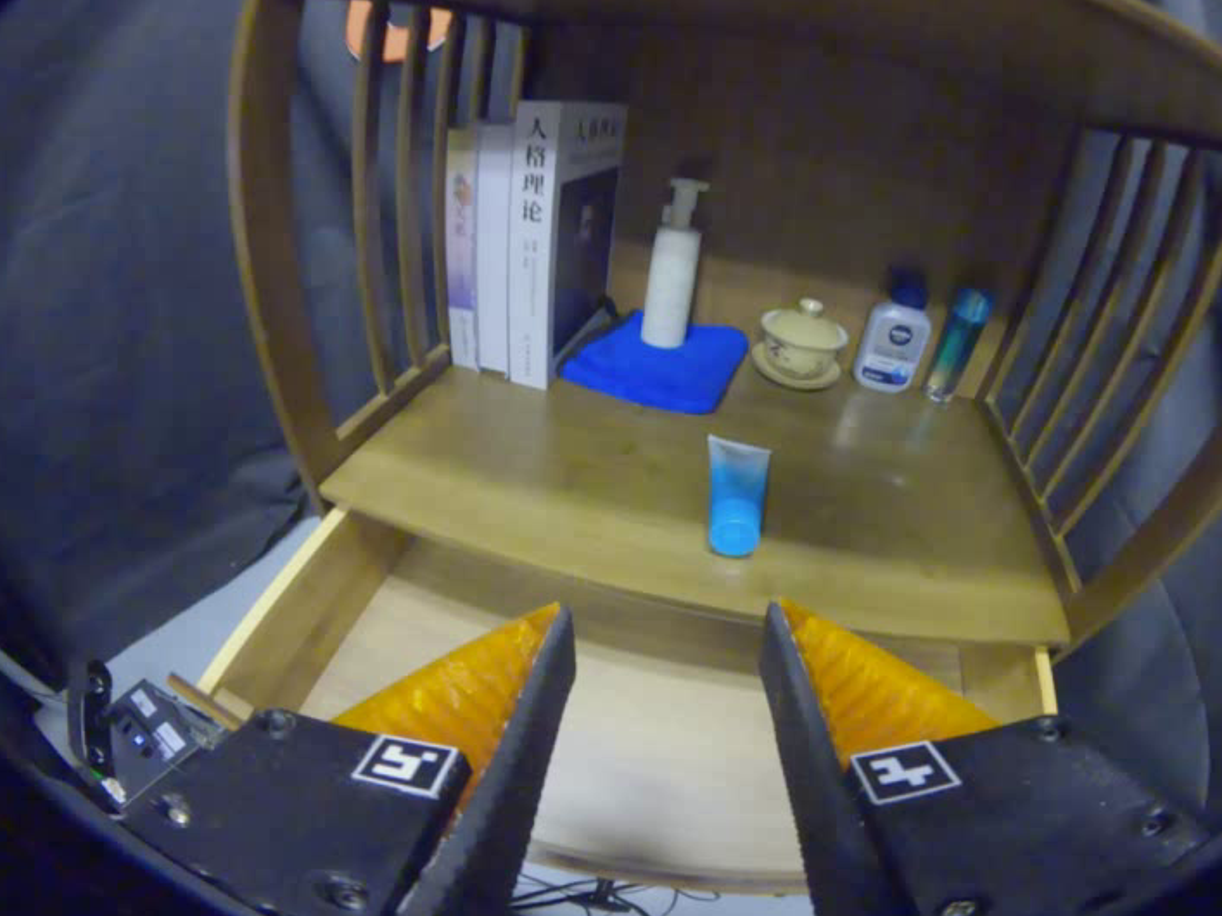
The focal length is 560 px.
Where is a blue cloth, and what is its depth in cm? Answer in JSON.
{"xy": [643, 374], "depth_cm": 48.6}
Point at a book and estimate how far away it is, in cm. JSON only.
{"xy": [567, 149], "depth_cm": 37.5}
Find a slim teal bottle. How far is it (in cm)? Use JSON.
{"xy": [973, 305], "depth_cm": 47.7}
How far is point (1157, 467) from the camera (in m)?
0.633
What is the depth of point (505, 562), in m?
0.310
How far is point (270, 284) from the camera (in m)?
0.241
